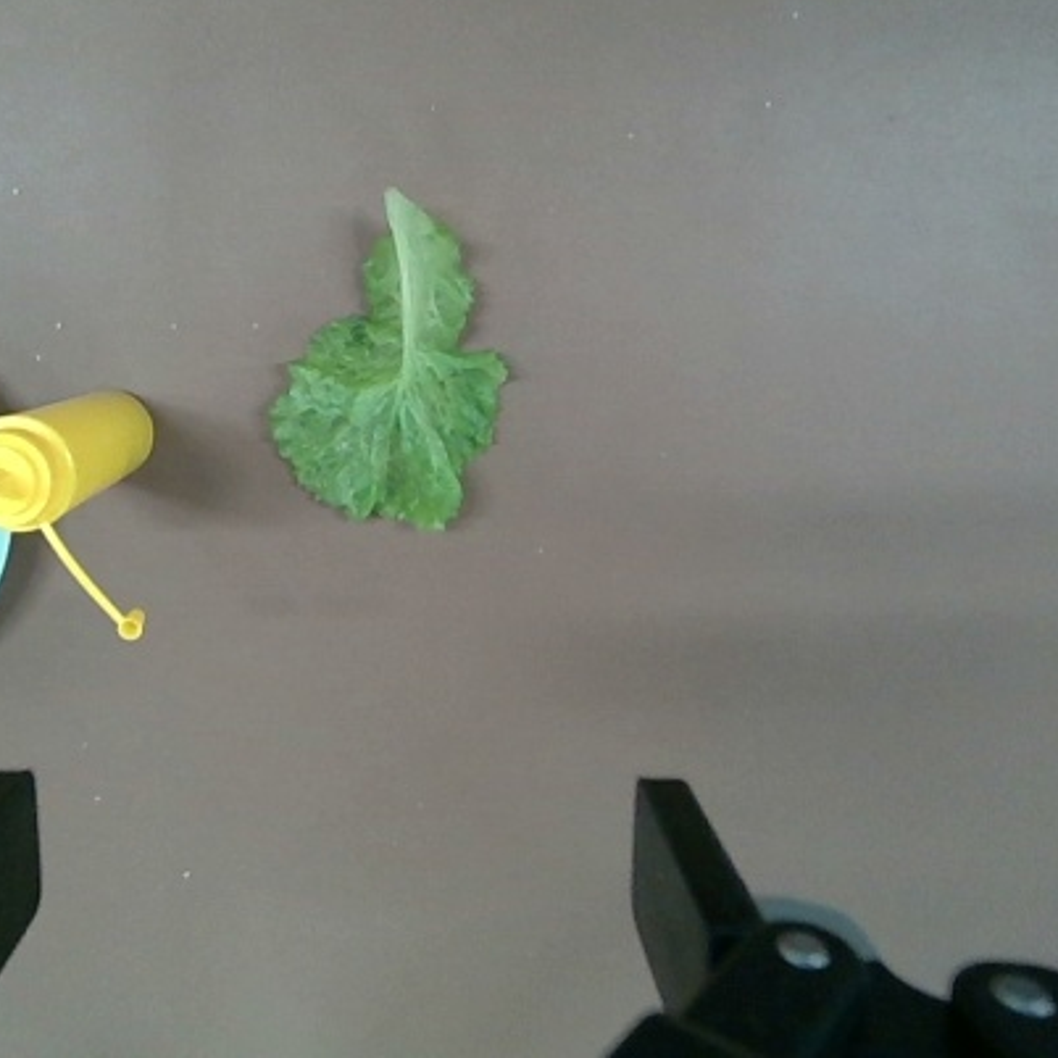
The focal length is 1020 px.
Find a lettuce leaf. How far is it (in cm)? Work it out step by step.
Location: (385, 414)
Edges: (335, 505), (467, 275)
Apparent span = √((467 − 335)² + (505 − 275)²) = 265 px
True span ≈ 14.0 cm
Distance from the camera = focal length × true span ÷ apparent span = 1020 × 14.0 ÷ 265 = 53.9 cm
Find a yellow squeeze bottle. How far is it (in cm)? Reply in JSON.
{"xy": [32, 464], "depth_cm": 39.3}
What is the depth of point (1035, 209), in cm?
52.9
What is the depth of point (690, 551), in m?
0.553
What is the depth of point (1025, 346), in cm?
53.8
